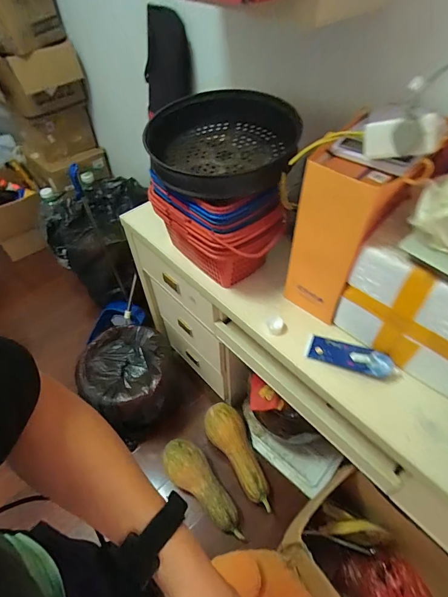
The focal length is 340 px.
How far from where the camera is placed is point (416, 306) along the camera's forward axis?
558mm

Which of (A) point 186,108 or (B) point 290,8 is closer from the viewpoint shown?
(B) point 290,8

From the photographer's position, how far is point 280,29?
675 millimetres

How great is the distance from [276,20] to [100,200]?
3.655 ft

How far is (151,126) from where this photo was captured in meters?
0.79

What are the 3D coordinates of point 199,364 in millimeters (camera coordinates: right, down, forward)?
(-94, 254, 1295)

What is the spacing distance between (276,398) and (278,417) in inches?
3.29

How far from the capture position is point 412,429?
60.1 cm

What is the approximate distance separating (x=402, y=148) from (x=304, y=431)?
2.911ft

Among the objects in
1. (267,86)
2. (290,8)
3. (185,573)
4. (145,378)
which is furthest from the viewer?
(145,378)

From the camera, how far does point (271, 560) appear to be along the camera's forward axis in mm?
844

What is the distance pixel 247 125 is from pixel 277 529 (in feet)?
4.01

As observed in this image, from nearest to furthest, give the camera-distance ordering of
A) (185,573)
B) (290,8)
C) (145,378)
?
1. (185,573)
2. (290,8)
3. (145,378)

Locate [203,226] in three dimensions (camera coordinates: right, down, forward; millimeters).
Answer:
(-41, -145, 686)

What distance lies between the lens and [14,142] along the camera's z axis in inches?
65.05

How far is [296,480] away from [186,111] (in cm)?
117.5

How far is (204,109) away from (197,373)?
954mm

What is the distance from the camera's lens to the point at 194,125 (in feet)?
2.67

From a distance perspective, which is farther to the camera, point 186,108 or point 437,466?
point 186,108

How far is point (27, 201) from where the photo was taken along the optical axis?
1.58 meters

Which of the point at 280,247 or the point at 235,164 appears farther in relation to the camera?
the point at 280,247

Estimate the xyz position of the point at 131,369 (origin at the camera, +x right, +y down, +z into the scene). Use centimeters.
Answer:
(-32.3, 24.5, 117.6)

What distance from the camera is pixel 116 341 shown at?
124.5cm
